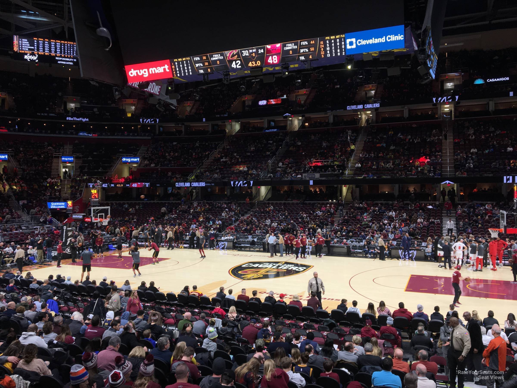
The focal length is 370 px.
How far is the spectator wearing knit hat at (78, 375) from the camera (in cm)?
481.2
